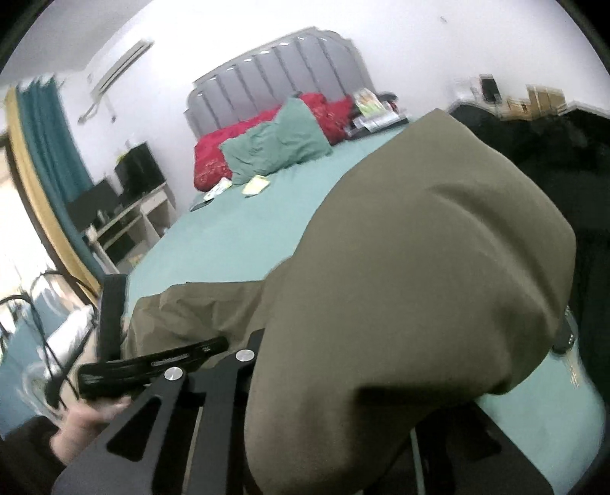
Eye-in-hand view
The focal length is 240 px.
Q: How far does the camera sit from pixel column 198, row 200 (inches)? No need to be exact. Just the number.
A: 53
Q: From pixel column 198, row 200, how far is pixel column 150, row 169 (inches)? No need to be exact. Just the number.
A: 27
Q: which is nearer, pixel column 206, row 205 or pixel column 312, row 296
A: pixel column 312, row 296
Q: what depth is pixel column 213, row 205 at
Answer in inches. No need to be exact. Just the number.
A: 43
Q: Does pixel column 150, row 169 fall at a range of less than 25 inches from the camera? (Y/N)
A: N
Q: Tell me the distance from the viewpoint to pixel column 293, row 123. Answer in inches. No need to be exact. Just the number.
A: 38
